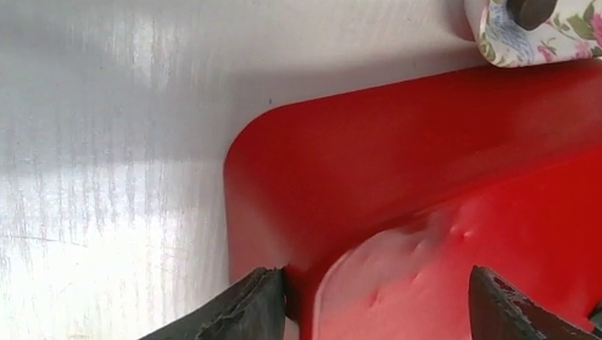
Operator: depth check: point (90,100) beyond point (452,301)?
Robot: No
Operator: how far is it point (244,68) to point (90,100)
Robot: ~4.1 centimeters
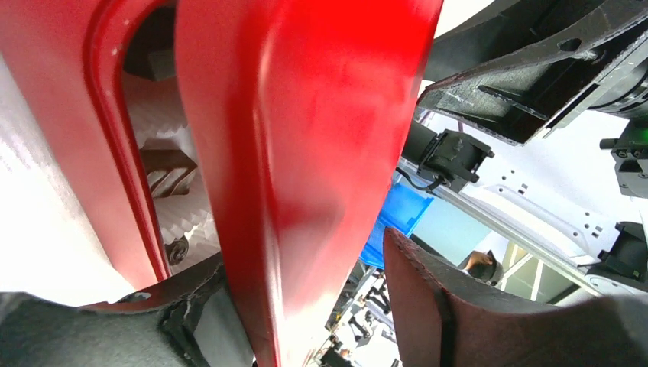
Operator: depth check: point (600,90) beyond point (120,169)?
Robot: Yes
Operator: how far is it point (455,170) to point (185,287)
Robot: ~47.2 centimeters
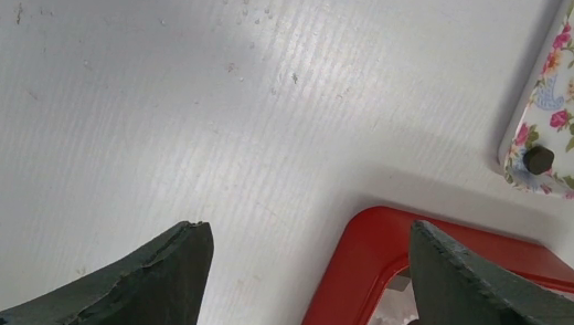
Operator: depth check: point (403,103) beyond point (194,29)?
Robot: Yes
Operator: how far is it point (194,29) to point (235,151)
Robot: ~6.9 centimeters
